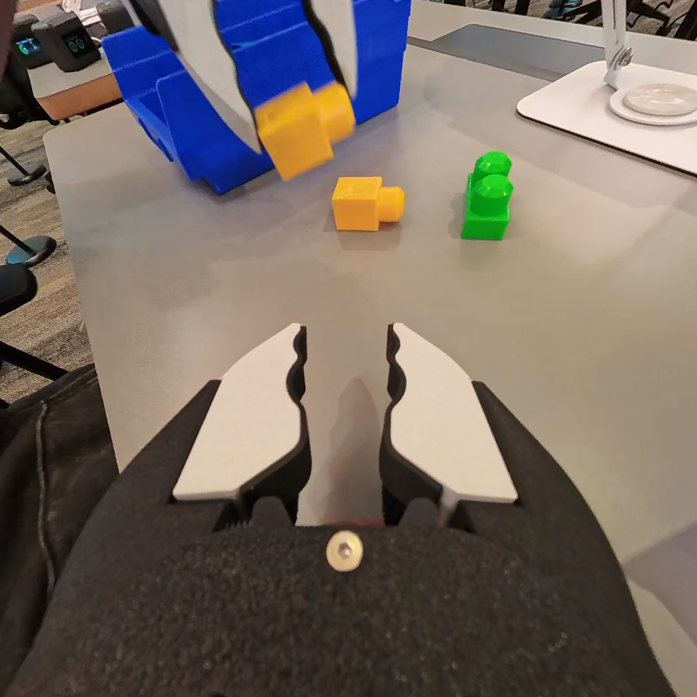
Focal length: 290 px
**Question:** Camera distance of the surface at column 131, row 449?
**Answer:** 0.185 meters.

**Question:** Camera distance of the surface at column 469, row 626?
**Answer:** 0.041 meters.

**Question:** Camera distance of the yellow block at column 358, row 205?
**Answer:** 0.243 meters.

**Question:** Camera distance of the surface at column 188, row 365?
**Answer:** 0.213 meters.

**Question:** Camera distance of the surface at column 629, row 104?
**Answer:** 0.295 meters.

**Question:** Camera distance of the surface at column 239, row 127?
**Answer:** 0.176 meters.

